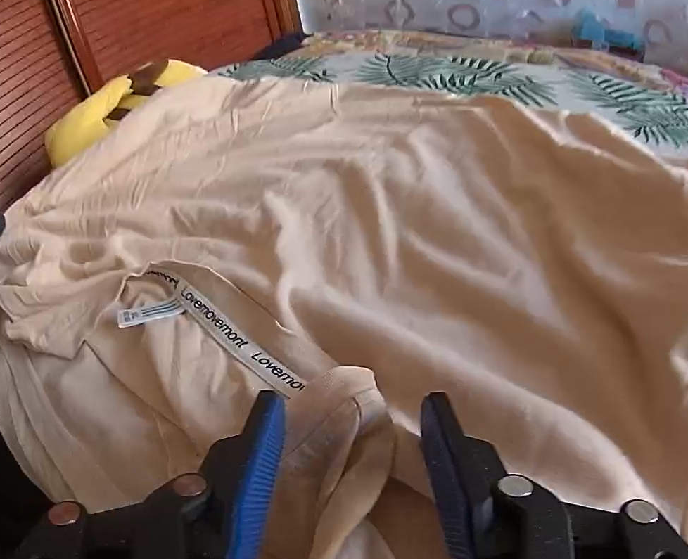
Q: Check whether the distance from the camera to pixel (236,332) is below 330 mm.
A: Yes
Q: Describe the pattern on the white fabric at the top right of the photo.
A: Green palm-like leaves
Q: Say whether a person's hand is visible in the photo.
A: No, none is visible.
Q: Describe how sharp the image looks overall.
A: Slightly soft, but mostly clear
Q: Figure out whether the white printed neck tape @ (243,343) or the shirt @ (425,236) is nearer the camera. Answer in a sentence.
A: The shirt @ (425,236) and the white printed neck tape @ (243,343) differ in depth, and the closer of them is the white printed neck tape.
